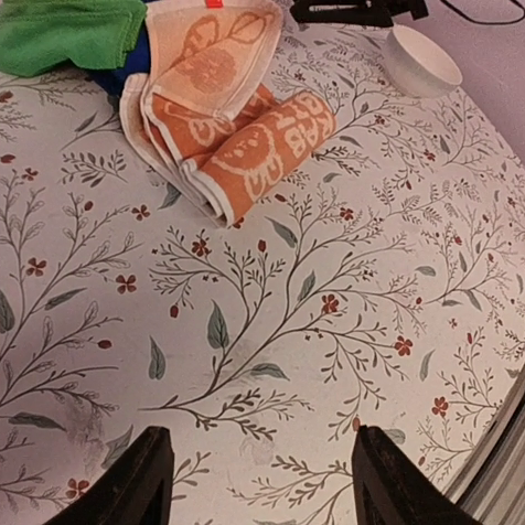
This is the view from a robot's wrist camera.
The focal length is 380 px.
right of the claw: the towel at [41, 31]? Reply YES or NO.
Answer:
NO
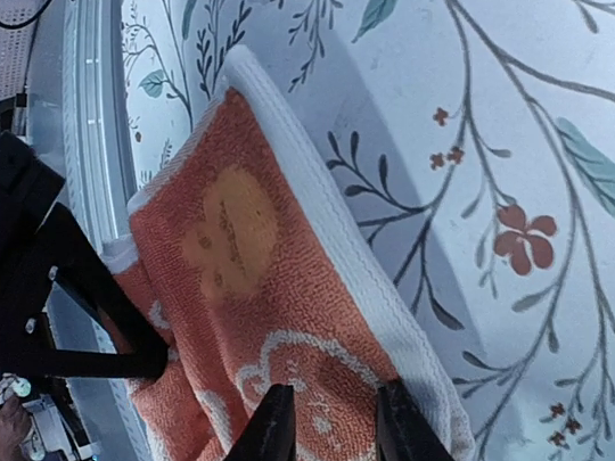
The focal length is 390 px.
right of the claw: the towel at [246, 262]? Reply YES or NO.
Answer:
NO
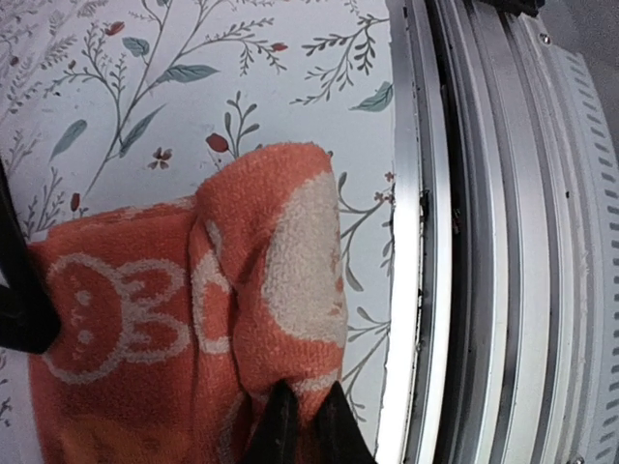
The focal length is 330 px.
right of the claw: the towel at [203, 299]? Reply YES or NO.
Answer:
NO
